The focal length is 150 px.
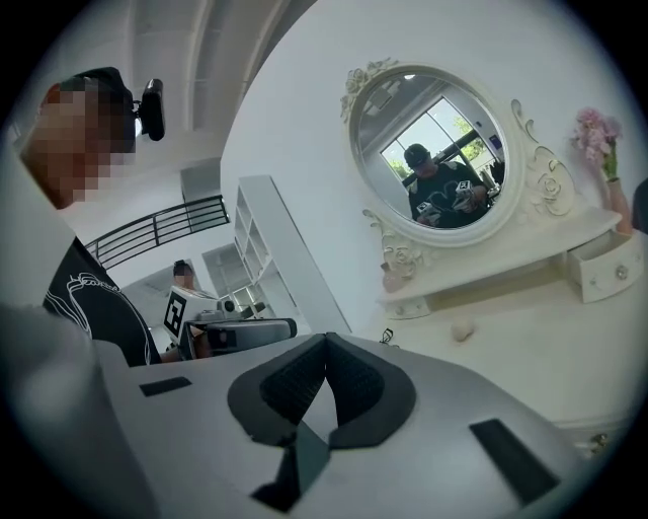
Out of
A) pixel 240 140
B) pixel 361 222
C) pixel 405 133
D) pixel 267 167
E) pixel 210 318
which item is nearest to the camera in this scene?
pixel 210 318

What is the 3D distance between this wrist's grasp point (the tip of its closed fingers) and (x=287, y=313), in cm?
151.7

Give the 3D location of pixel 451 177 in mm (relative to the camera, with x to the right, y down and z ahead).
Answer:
(389, -251, 363)

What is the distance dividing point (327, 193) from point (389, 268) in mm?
462

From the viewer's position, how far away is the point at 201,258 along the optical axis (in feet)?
7.940

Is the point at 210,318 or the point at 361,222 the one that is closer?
the point at 210,318

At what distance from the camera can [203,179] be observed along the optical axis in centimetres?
310.4

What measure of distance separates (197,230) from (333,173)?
340.9cm

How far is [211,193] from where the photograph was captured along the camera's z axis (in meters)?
3.179

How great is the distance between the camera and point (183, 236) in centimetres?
236.4

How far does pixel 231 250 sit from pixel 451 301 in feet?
11.608

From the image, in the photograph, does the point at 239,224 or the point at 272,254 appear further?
the point at 239,224

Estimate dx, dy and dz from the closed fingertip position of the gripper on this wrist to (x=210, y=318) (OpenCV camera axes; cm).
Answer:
(-14.5, 2.6, 6.2)

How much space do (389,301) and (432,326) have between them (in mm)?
159

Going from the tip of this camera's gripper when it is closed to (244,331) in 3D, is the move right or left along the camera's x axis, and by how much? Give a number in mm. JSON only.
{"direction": "left", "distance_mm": 83}

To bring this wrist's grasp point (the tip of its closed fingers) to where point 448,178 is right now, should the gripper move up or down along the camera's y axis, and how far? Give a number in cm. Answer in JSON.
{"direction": "up", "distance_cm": 30.3}

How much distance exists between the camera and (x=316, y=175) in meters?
0.733

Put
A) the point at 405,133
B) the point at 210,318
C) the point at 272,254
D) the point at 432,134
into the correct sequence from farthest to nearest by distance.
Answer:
the point at 272,254 → the point at 405,133 → the point at 432,134 → the point at 210,318

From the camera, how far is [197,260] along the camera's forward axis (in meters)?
2.376

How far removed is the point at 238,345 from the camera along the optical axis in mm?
145

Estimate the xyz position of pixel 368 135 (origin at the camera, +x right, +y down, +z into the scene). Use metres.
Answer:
(0.166, -0.480, 0.490)

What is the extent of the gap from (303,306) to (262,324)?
2.542ft

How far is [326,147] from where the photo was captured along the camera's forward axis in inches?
24.36

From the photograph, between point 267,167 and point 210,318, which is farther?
point 267,167

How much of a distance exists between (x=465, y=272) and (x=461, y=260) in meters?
0.070

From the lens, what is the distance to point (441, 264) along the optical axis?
1.426 feet

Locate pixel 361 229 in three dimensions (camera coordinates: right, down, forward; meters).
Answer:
(0.161, -0.129, 0.655)
